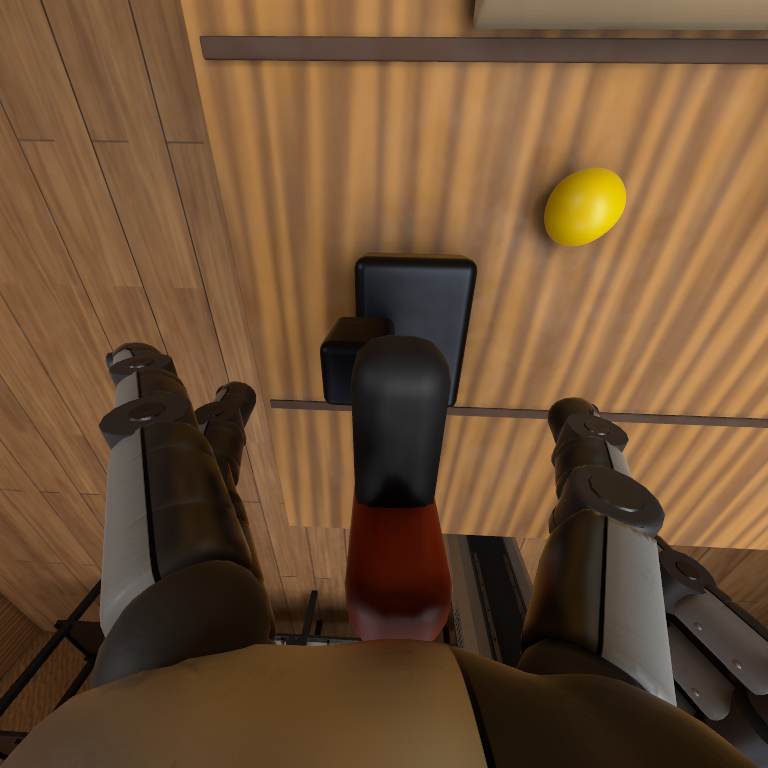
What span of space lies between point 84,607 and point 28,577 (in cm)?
65.6

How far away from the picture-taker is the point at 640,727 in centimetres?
3.1

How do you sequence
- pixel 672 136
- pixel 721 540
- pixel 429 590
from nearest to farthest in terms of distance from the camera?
pixel 429 590 < pixel 672 136 < pixel 721 540

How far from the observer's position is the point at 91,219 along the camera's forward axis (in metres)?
1.040

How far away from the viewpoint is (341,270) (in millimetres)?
281

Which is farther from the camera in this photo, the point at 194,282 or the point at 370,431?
the point at 194,282

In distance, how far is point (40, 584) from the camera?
2.273 meters

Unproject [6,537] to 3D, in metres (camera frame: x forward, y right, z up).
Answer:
(1.991, -2.539, -1.033)

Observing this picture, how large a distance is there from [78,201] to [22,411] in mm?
1156

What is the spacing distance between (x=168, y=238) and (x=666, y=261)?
53.52 inches

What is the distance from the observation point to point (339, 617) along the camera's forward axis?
7.626 ft

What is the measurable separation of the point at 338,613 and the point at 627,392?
2717 mm

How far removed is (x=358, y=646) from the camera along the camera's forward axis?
1.36 inches

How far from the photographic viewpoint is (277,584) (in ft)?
6.993

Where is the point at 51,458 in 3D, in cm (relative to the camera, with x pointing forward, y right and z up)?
(161.5, -181.4, -40.6)

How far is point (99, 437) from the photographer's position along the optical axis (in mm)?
1527

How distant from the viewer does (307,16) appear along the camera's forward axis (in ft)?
0.665

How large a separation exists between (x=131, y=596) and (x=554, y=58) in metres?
0.338

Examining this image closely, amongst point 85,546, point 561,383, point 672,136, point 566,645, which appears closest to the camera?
point 566,645

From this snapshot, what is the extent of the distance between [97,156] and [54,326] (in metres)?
0.732

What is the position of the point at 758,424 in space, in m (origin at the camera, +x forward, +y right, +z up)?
(0.339, 0.429, -0.046)

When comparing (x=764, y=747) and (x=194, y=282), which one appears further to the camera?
(x=194, y=282)
